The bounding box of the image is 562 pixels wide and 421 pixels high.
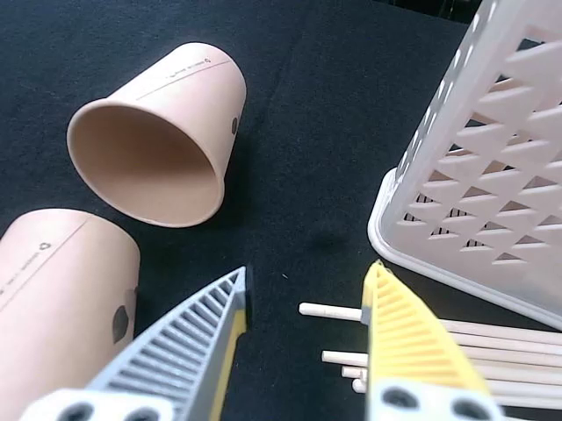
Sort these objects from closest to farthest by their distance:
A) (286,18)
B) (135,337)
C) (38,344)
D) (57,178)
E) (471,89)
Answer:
(38,344) → (471,89) → (135,337) → (57,178) → (286,18)

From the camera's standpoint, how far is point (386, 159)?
0.256 metres

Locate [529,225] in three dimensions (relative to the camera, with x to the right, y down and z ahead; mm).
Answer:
(108, 8, 168)

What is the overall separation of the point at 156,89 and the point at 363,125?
15.0 centimetres

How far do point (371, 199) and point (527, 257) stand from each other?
83 mm

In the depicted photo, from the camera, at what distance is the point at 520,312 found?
20.4cm

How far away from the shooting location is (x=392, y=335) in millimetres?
97

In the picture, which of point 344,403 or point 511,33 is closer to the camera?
point 511,33

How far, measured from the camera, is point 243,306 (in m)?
0.116

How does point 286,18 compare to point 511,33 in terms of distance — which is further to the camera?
point 286,18

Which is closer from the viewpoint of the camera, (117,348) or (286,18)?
(117,348)

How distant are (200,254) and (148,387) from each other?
123mm

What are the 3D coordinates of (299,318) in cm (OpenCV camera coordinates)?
(1.3, 5.3, 18.9)

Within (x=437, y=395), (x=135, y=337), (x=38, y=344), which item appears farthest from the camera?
(x=135, y=337)

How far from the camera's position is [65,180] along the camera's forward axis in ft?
0.722

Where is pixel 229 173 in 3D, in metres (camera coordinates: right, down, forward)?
(-0.025, -0.019, 0.236)

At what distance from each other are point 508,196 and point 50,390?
175 mm

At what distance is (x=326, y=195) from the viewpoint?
23.4cm

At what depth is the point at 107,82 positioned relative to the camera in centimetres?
27.0

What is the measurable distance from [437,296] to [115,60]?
0.846 ft

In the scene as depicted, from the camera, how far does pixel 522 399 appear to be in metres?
0.178

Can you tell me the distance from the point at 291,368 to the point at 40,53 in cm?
26.7

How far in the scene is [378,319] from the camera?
0.104 meters
